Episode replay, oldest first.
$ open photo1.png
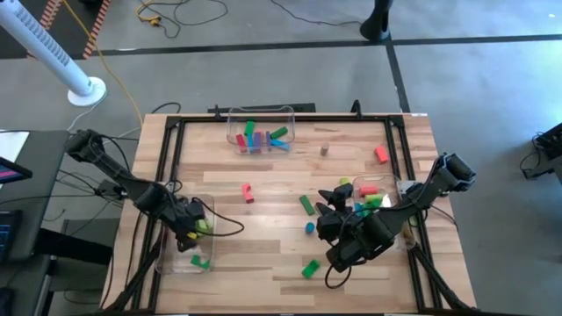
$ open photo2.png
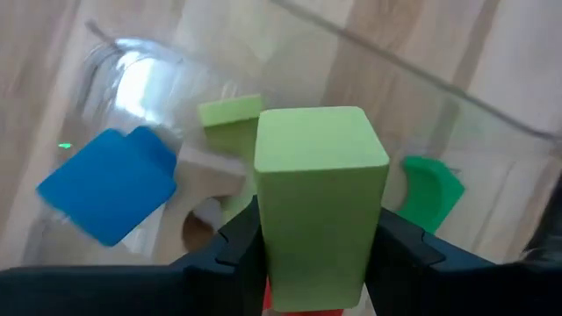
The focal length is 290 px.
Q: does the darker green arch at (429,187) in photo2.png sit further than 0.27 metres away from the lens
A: no
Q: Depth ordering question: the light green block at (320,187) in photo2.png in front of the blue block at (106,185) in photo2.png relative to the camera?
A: yes
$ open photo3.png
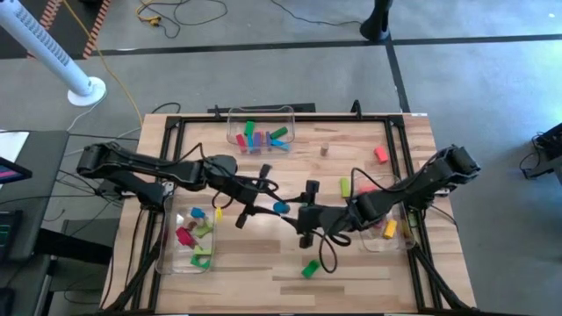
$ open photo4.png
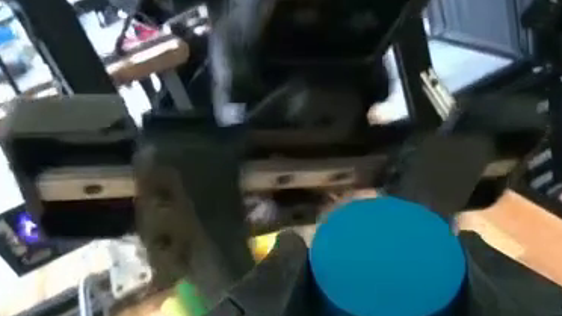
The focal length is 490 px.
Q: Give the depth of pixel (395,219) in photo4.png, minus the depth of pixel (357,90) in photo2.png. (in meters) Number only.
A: -0.09
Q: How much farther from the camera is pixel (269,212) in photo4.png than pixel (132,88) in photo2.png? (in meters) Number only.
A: 0.04
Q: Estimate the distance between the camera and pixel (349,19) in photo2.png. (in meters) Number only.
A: 0.17
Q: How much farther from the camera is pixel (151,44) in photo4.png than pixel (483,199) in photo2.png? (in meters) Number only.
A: 1.50
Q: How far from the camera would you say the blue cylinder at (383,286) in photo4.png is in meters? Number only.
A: 0.08
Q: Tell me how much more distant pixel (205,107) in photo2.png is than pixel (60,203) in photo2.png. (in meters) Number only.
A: 0.04
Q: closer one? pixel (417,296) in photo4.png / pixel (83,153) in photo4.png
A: pixel (417,296) in photo4.png
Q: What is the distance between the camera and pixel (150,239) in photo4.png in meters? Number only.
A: 0.16
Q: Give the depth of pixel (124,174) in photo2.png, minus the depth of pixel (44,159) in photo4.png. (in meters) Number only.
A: -0.05
